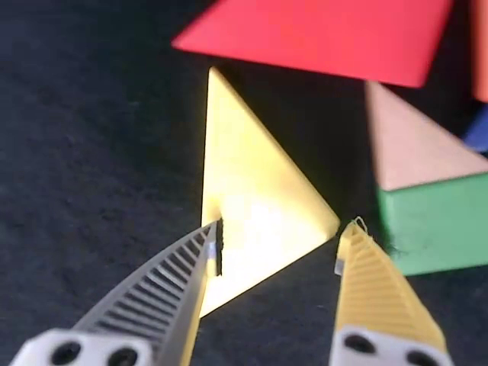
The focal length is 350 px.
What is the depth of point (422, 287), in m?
0.137
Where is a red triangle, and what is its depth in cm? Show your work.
Position in the image: (371, 40)
Edge pixels: (172, 43), (437, 43)
Apparent span = 437 - 172 = 265 px
Real span ≈ 7.8 cm
Depth = focal length * real span / apparent span = 350 * 7.8 / 265 = 10.3 cm
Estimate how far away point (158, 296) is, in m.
0.092
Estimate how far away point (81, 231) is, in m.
0.144
